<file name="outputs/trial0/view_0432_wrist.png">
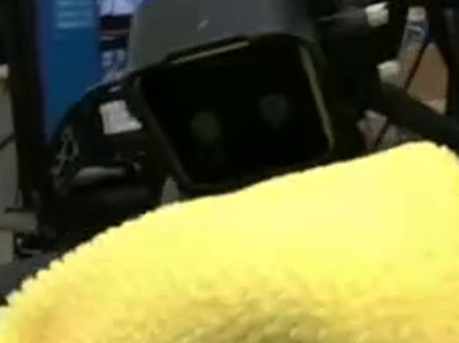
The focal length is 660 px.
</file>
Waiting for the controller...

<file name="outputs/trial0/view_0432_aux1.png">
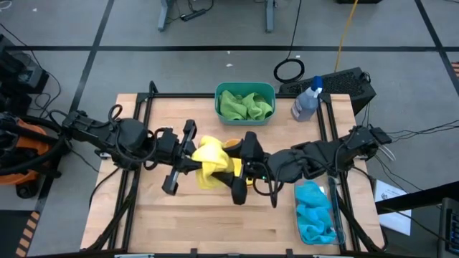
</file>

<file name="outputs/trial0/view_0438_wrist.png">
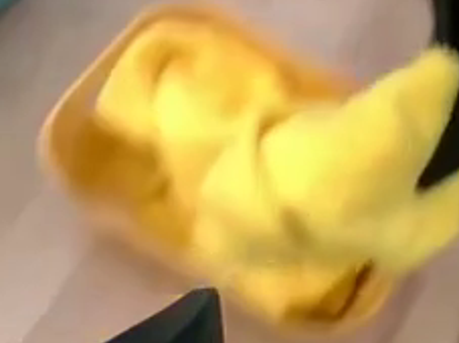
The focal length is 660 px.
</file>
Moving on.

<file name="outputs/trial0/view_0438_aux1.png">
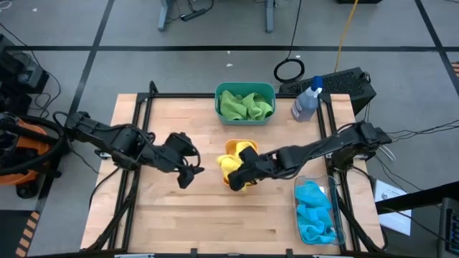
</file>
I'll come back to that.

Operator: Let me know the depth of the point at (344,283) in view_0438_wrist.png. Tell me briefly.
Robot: Maybe 375 mm.
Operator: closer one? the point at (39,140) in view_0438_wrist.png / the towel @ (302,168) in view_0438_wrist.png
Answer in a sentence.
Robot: The towel @ (302,168) in view_0438_wrist.png is closer to the camera.
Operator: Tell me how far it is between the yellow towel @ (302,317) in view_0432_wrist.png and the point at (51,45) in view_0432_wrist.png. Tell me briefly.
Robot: Straight line: 1045 mm.
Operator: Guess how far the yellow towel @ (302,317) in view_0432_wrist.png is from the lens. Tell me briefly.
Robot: 64 mm from the camera.
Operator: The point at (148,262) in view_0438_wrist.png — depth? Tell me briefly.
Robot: About 421 mm.
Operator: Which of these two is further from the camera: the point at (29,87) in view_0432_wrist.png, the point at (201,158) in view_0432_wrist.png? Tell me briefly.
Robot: Probably the point at (29,87) in view_0432_wrist.png.
